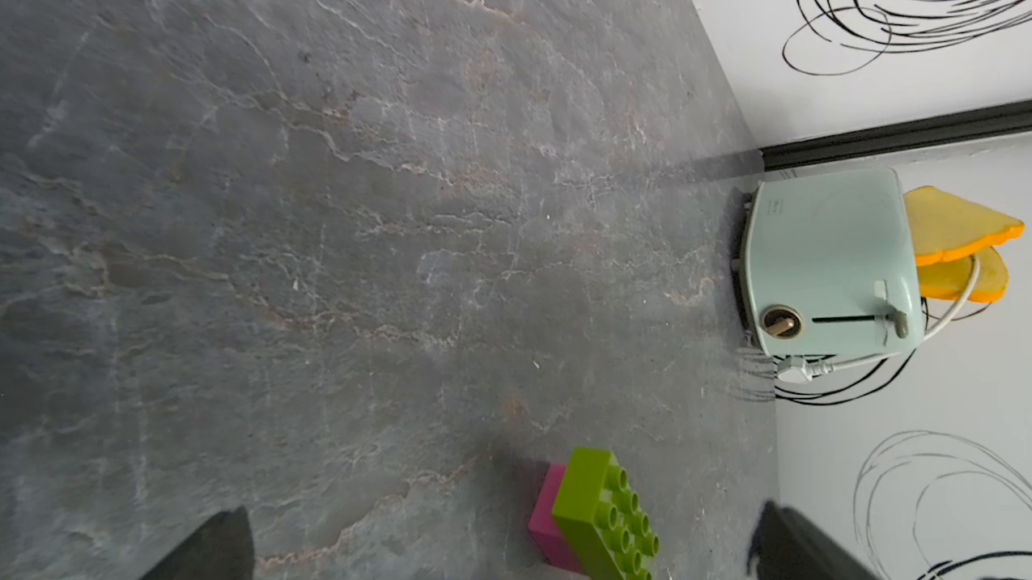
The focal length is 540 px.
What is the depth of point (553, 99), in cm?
30.5
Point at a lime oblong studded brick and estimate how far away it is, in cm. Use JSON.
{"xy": [600, 518], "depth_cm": 21.9}
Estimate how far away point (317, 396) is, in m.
0.164
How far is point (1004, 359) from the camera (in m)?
0.661
